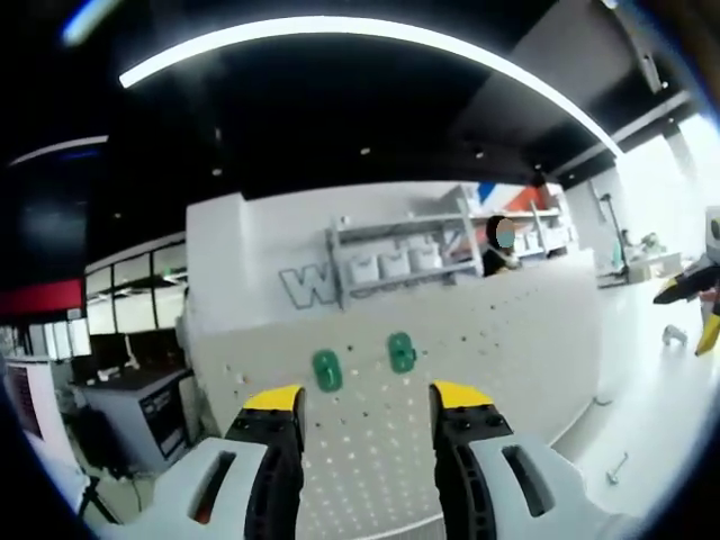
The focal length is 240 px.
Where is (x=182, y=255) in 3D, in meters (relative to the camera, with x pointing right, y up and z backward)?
(-2.669, 0.279, -2.788)

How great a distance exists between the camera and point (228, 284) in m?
2.244

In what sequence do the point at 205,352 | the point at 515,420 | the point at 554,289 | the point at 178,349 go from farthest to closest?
the point at 178,349, the point at 554,289, the point at 515,420, the point at 205,352

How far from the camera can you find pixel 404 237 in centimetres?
299.0

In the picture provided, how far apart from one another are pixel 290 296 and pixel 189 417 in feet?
5.818

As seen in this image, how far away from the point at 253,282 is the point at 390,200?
1968mm

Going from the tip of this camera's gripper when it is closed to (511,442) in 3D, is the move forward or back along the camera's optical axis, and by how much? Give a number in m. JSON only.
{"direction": "back", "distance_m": 0.077}

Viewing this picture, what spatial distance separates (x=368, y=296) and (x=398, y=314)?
98.16 inches

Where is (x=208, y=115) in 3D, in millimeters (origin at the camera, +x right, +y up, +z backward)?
(-1288, 1325, -1338)

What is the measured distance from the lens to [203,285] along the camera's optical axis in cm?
216.8

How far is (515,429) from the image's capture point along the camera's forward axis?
0.256 meters

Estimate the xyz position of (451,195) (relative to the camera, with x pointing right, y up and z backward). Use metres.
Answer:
(1.126, 1.019, -2.800)

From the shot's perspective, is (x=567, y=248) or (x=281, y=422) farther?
(x=567, y=248)

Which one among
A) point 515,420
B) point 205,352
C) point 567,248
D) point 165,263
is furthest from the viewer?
point 567,248

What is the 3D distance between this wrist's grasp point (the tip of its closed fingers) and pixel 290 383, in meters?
0.126

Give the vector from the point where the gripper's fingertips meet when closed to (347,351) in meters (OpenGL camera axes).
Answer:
(-0.014, -0.025, -0.103)

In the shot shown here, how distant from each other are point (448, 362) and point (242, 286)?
2.446 meters

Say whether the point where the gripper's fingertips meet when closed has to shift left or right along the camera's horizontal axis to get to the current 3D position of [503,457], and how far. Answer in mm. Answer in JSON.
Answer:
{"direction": "right", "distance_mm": 42}

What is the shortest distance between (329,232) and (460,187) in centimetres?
171.5

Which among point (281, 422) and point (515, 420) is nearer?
point (281, 422)

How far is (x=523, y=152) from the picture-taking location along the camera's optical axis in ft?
8.625

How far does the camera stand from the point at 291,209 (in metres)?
2.735

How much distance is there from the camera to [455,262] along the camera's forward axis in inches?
107.12

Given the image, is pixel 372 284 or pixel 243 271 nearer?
pixel 372 284

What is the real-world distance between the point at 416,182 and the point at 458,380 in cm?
323.9

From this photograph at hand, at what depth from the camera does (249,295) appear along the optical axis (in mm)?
2301

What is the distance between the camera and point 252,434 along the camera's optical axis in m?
0.061
